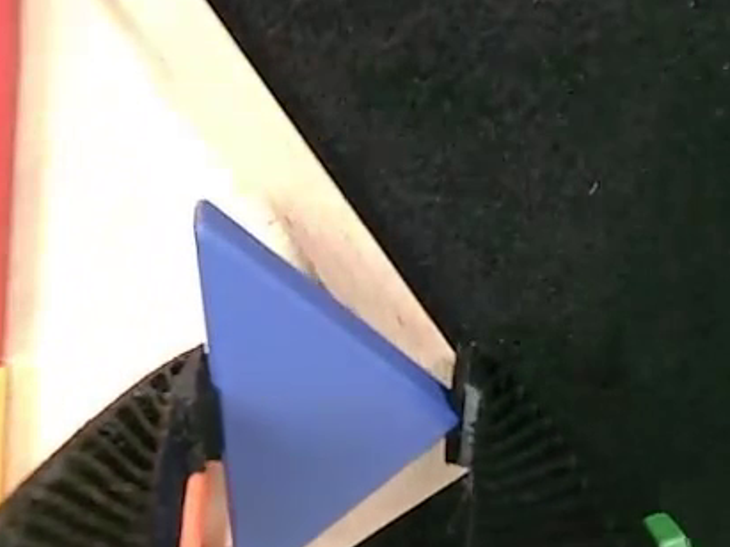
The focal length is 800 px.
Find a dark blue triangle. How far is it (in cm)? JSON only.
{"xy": [327, 411], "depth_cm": 12.4}
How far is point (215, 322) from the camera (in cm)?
12.0
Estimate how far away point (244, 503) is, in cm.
12.8
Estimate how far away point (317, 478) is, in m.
0.127
